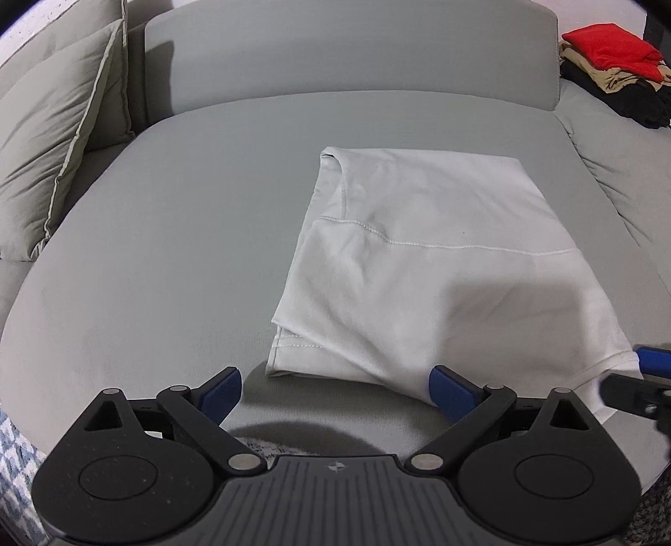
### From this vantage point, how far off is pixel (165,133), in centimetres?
I'd say 43.7 cm.

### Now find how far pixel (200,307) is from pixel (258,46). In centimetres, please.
Just about 52.3 cm.

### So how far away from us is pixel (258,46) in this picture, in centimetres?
Maybe 43.3 cm.

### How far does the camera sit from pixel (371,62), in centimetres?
That's 44.0 cm.

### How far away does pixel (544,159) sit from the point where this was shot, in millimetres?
Roughly 315 mm.

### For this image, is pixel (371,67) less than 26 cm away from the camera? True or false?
false

